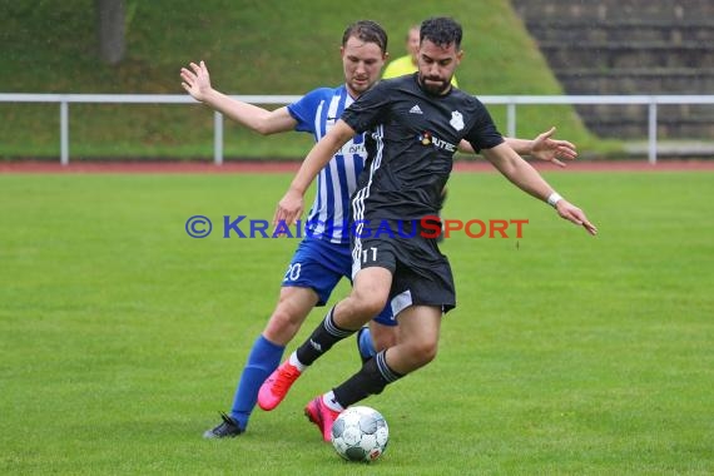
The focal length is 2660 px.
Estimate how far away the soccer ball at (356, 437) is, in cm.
1176.6
